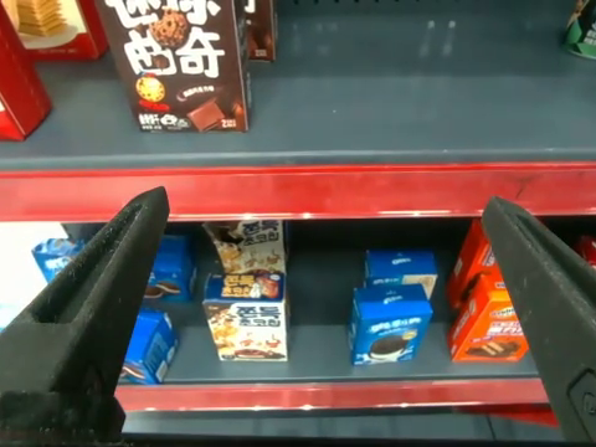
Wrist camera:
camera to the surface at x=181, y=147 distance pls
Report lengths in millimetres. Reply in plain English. The estimated depth of the surface at x=181, y=147 from the camera is 315 mm.
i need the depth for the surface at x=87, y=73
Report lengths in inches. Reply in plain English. The surface at x=87, y=73 appears at a camera distance of 15.5 in.
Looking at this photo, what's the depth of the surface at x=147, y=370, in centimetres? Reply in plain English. Along the camera's viewing axis, the surface at x=147, y=370 is 55.4 cm out.
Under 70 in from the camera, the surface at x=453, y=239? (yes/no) Yes.
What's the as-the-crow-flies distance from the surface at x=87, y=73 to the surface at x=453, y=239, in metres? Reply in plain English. The surface at x=87, y=73 and the surface at x=453, y=239 sit about 0.639 m from each other.
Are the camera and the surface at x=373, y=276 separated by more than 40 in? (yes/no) No.
